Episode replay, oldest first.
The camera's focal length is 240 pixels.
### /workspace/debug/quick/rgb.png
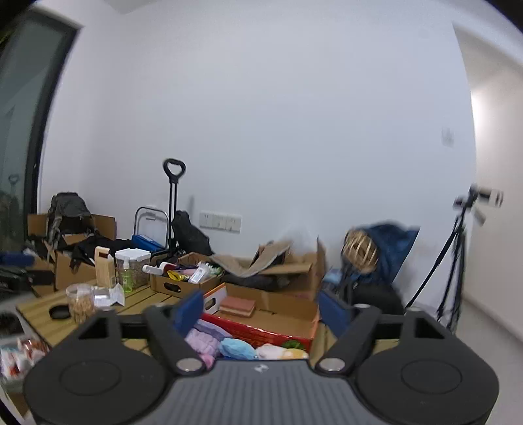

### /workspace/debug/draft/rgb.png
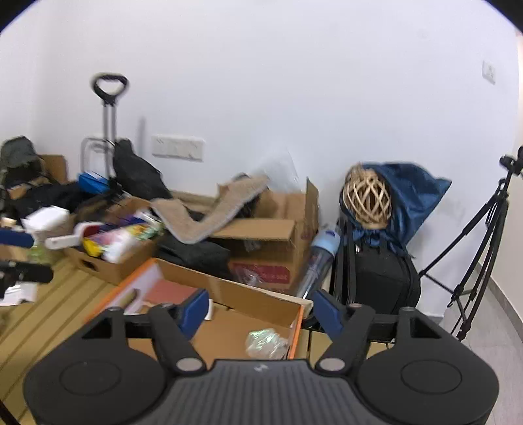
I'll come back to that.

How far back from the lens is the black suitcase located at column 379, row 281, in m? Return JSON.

{"result_m": 0.60}

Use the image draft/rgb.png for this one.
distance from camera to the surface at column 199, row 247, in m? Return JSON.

{"result_m": 0.53}

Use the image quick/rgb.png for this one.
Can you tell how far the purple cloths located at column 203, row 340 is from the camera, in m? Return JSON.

{"result_m": 0.51}

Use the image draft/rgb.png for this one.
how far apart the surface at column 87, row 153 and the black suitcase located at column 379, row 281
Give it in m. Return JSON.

{"result_m": 1.47}

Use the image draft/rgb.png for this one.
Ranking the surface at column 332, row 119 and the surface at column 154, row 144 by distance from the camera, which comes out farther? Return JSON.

{"result": "surface at column 154, row 144"}

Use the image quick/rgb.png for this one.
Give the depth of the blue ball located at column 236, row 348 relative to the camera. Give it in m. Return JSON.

{"result_m": 0.47}

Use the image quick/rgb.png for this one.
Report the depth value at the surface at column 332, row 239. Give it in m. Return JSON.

{"result_m": 1.25}

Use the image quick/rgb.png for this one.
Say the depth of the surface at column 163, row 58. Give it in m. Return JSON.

{"result_m": 1.33}

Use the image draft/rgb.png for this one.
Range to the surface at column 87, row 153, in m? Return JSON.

{"result_m": 1.03}

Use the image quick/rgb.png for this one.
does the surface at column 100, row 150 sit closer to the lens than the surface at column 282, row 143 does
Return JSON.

{"result": false}

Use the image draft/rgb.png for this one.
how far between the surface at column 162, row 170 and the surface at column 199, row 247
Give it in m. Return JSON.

{"result_m": 0.66}

